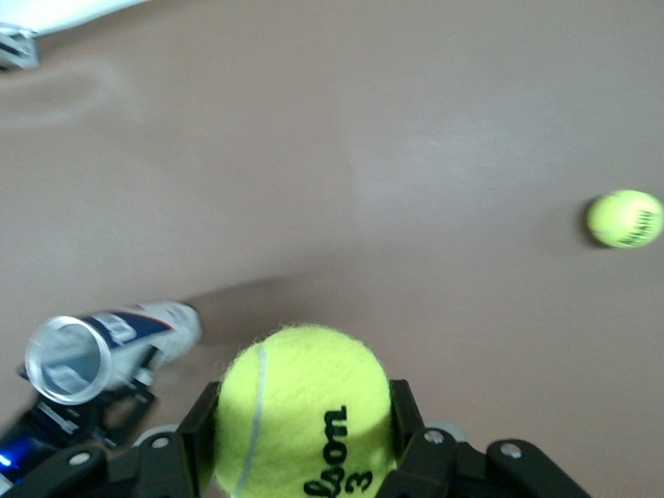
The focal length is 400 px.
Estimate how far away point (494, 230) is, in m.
0.519
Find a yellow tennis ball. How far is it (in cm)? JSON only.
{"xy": [303, 412], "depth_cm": 11.7}
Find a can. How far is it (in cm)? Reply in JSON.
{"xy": [109, 349], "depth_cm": 35.5}
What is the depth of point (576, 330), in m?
0.521
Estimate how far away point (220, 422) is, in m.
0.130
